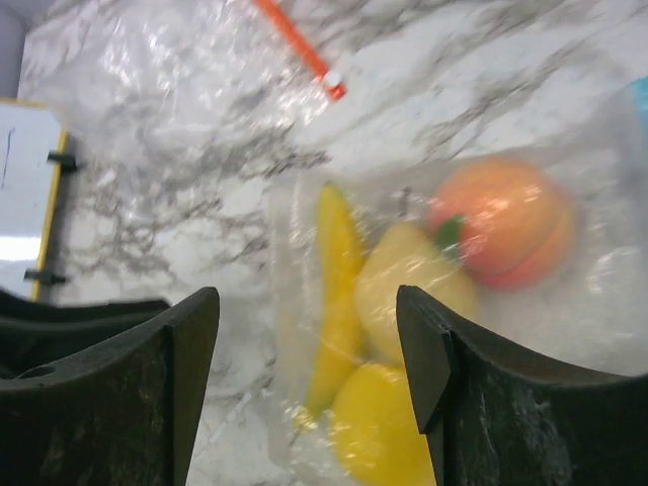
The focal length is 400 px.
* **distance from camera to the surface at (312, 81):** 370 mm.
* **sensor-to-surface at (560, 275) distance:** 256 mm.
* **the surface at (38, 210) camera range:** 483 mm.
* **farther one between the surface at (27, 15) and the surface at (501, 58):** The surface at (27, 15).
